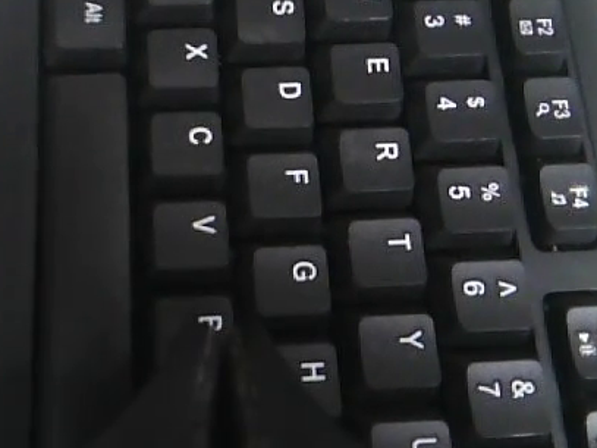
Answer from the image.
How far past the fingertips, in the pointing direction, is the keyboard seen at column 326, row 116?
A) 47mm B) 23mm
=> A
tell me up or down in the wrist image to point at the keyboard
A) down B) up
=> B
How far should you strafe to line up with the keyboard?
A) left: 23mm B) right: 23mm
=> B
